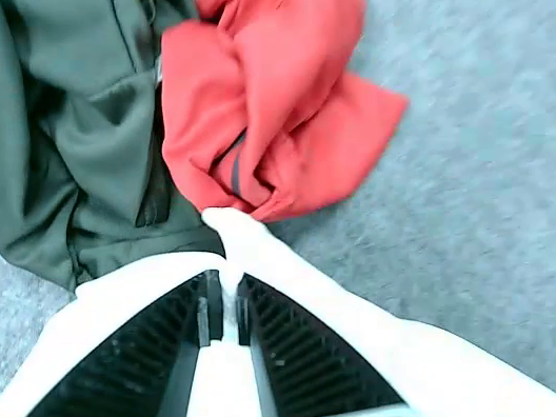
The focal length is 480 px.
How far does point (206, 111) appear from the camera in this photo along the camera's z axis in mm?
220

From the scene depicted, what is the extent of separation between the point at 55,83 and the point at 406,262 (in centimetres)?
23.1

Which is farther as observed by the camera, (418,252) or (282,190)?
(418,252)

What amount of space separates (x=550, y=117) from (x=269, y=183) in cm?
20.6

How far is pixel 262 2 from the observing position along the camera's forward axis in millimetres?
258

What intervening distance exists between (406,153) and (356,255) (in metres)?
0.07

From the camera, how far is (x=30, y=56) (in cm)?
23.1

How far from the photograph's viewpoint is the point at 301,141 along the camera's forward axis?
0.27m

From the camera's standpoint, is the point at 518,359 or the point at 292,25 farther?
the point at 518,359

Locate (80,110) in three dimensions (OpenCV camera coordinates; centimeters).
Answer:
(-9.9, -5.0, 23.5)

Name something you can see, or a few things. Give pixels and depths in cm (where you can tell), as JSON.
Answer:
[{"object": "crumpled red shirt", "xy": [271, 85], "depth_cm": 21.8}, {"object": "white cloth", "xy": [239, 238]}, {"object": "dark green shirt", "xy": [48, 96], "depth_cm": 25.1}]

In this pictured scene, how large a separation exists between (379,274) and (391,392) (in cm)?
22.9

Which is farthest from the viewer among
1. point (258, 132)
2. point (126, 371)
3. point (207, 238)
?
point (207, 238)

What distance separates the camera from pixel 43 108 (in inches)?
9.92

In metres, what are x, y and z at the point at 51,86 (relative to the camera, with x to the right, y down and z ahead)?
(-0.120, -0.065, 0.248)

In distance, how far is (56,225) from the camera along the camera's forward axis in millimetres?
252

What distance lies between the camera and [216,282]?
0.13 m

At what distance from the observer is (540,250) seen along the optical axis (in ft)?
1.09
